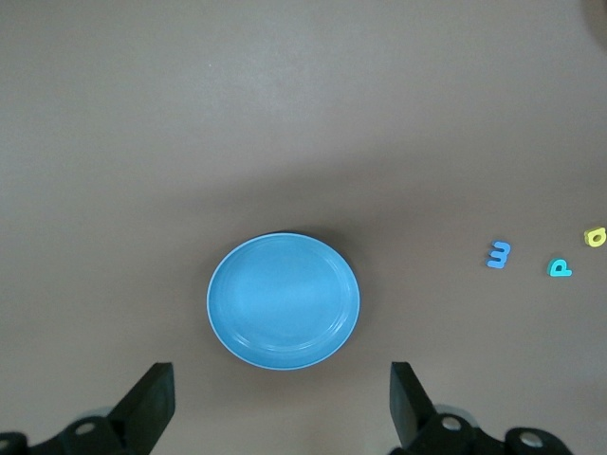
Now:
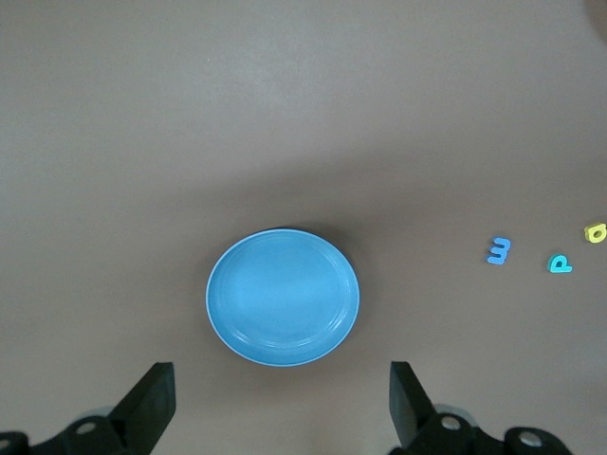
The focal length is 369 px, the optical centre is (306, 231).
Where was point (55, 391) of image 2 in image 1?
[56, 393]
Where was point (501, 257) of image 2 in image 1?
[501, 261]
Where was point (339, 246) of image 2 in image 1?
[339, 250]
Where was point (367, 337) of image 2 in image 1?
[367, 341]
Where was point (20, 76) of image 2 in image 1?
[23, 81]
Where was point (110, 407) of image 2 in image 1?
[109, 407]
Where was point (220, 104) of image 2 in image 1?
[221, 109]
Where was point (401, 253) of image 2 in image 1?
[401, 257]
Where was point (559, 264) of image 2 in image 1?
[558, 268]
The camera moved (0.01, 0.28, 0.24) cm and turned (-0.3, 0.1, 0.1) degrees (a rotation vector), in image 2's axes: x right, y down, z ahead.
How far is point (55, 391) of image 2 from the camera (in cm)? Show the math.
Same point in image 1: (56, 393)
Lens distortion: small
Corrected for the turn = (56, 393) rotated by (0.3, -0.1, -0.1) degrees = (56, 391)
Shift in x = 56 - 55 = 1 px, too small to triangulate
Estimated depth: about 52.3 cm
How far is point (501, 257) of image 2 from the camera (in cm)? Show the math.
Same point in image 1: (501, 261)
Lens distortion: small
Corrected for the turn = (501, 261) rotated by (0.3, -0.1, -0.1) degrees = (500, 259)
Shift in y = 259 - 257 = 2 px, too small to triangulate
Estimated depth: about 49.4 cm
